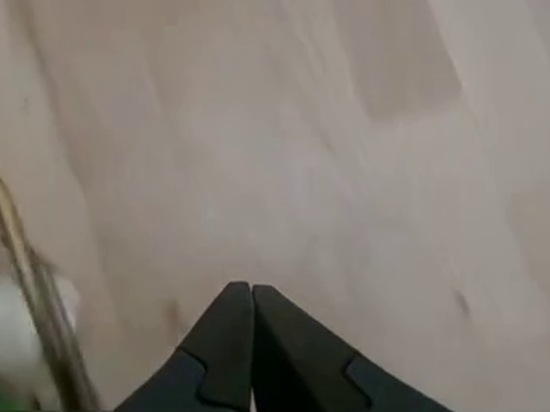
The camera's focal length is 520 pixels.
The point at 340,169 farther than the point at 331,347 by? Report lengths in millimeters. A rough figure will do.
173 millimetres
How much is the distance from the point at 84,281 to the point at 331,347? Report lengths in millimeters. A rough figure will do.
185 millimetres
Judging from the image, how far is the point at 310,193 from the point at 113,302? Report lengths in millimeters. A rough figure will do.
105 millimetres
how far away is the point at 127,230 from the camera in this shot
Report lengths in millimeters. A rough figure will do.
238 millimetres
